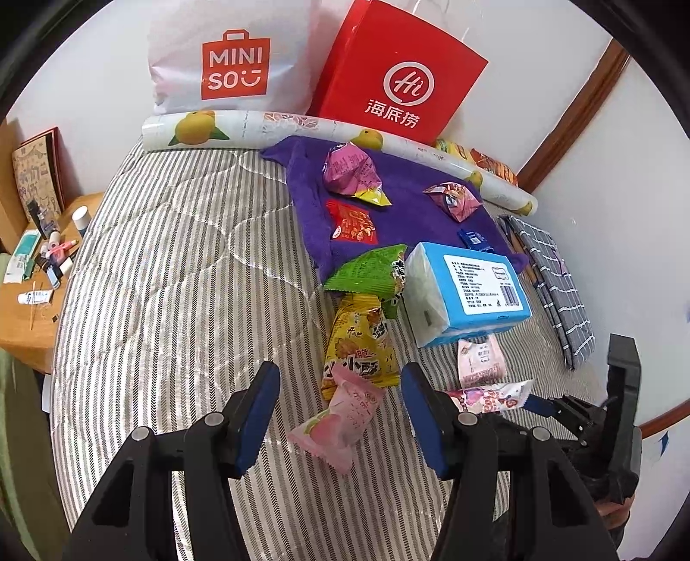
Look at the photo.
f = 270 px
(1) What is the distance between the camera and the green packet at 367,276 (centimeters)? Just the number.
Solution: 20.7
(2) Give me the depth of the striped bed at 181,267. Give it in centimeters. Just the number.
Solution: 20.9
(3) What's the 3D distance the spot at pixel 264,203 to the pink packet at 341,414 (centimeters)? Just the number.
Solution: 23.5
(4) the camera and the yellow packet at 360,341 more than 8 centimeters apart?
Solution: Yep.
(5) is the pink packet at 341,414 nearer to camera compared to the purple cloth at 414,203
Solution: Yep.
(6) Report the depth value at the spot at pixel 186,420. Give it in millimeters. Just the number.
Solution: 153
